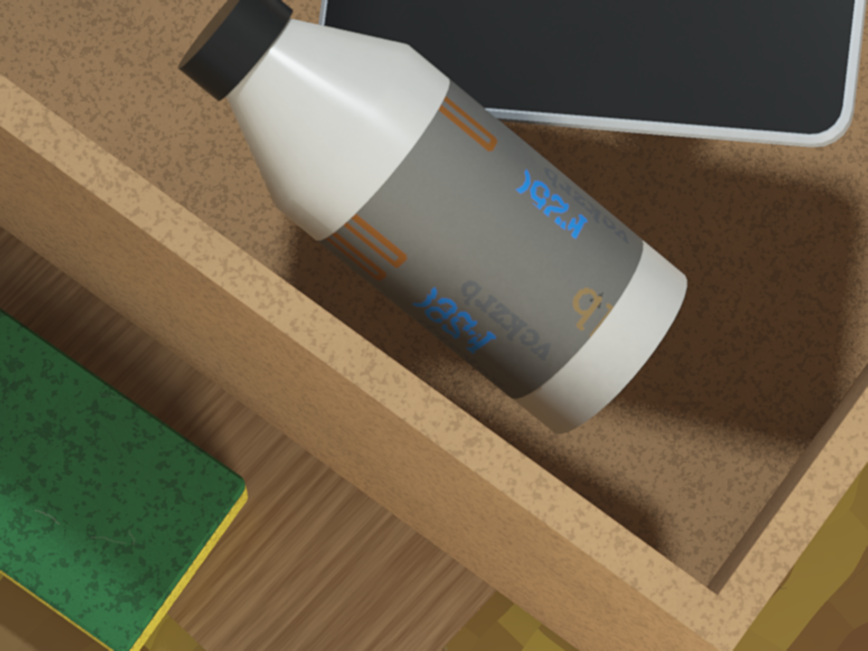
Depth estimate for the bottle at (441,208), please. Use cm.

Estimated at 77.3 centimeters.

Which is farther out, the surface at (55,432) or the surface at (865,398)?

The surface at (55,432) is the more distant one.

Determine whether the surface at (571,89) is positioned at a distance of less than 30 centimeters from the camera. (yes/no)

No

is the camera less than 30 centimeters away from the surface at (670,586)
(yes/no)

No

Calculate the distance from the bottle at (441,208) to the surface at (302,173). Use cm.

I'd say 3.6 centimeters.

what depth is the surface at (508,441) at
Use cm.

92.8 centimeters.

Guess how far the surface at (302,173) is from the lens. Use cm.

Around 77.3 centimeters.

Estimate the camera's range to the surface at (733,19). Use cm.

The surface at (733,19) sits about 79.9 centimeters away.

